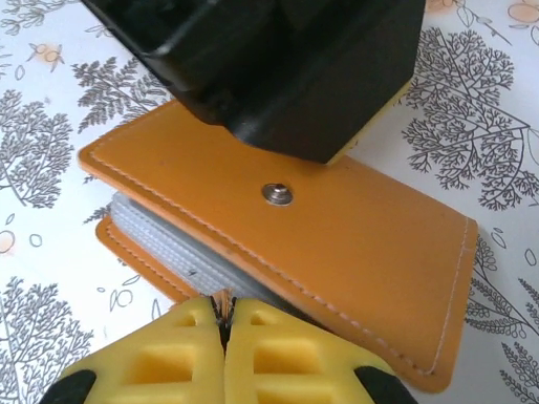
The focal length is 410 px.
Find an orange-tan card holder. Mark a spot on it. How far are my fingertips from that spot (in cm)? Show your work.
Where the fingertips would meet: at (224, 321), depth: about 9.3 cm
Orange-tan card holder: at (321, 229), depth: about 11.1 cm
Forward = object depth - fingertip depth = 11.1 - 9.3 = 1.8 cm
Right of the fingertips: about 2.7 cm
Down from the fingertips: about -1.8 cm
Distance = sqrt(forward^2 + right^2 + down^2) = sqrt(1.8^2 + 2.7^2 + (-1.8)^2) = 3.7 cm
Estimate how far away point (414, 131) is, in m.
0.161
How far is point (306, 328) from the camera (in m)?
0.075
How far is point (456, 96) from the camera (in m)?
0.166
